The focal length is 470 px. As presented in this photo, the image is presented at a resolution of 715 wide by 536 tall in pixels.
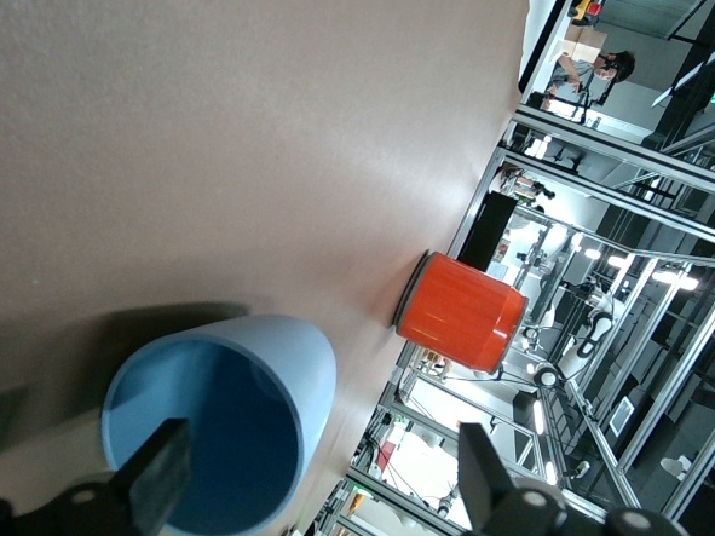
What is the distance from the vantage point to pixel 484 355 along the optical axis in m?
0.83

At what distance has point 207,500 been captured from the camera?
0.646 ft

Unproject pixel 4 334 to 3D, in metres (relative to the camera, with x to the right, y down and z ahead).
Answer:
(-0.093, 0.018, 0.122)

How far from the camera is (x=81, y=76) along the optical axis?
0.11 m

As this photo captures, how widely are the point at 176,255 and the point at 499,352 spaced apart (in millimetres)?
738

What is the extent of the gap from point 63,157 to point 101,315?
0.188ft

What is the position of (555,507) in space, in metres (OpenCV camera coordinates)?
(0.044, 0.054, 0.104)

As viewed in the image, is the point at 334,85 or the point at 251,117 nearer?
the point at 251,117

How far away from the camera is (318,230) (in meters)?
0.31

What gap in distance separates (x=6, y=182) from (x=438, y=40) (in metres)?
0.35

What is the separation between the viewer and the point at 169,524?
179mm

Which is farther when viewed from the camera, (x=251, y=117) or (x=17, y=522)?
(x=251, y=117)

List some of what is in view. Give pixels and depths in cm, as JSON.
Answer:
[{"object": "can", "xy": [459, 310], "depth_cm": 83.4}, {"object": "cup", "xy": [224, 431], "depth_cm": 23.2}]

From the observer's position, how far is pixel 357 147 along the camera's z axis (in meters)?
0.31

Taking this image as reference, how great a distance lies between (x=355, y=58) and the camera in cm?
25.0

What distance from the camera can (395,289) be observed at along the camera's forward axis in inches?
29.71

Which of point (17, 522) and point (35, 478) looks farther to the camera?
point (35, 478)

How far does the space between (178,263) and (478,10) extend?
1.384ft
